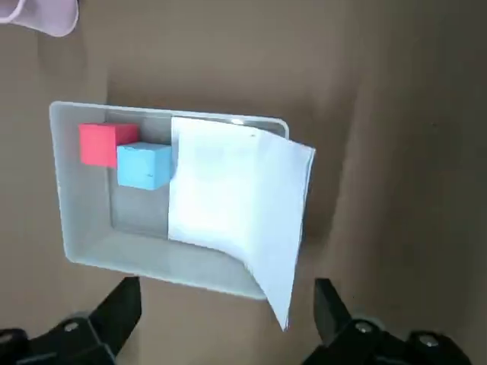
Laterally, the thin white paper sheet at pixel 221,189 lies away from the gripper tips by 36mm left.
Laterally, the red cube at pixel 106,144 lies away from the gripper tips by 199mm left.
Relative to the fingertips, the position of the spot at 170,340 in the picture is lower.
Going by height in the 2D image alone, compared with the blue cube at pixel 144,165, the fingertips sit lower.
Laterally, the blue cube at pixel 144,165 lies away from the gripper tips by 143mm left.
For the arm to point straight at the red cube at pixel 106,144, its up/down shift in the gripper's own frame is 78mm up.
